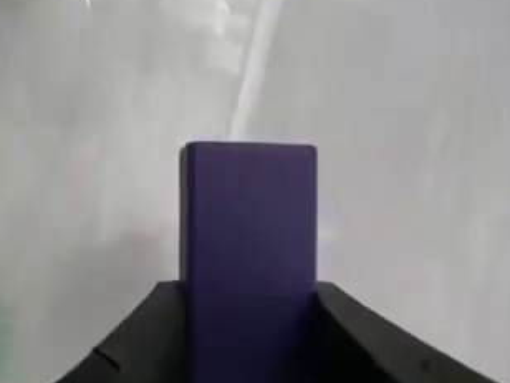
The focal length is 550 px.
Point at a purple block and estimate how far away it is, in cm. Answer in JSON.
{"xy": [249, 181], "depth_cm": 9.7}
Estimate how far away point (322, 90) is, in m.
0.221
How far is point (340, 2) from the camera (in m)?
0.227
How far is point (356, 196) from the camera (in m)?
0.219
